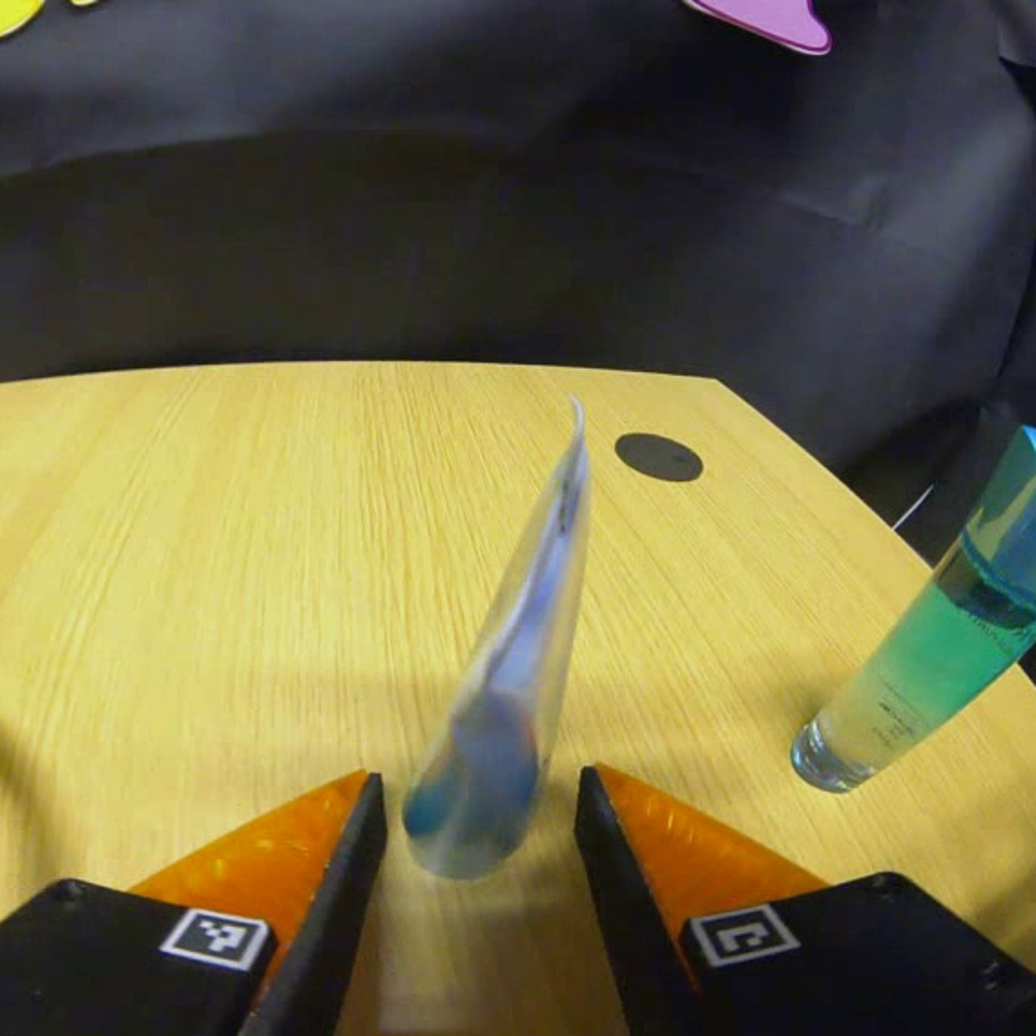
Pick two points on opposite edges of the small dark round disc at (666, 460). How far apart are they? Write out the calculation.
True size ≈ 5.4 cm
Edges: (614, 445), (702, 470)
Apparent size = sqrt((702 - 614)^2 + (470 - 445)^2) = 91 px
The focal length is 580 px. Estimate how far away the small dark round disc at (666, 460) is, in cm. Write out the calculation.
Depth = focal length * true size / apparent size = 580 * 5.4 / 91 = 34.4 cm
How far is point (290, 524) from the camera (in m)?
0.231
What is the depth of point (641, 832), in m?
0.107
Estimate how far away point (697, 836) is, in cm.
10.3
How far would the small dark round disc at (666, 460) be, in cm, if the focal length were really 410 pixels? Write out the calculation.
Depth = focal length * true size / apparent size = 410 * 5.4 / 91 = 24.3 cm
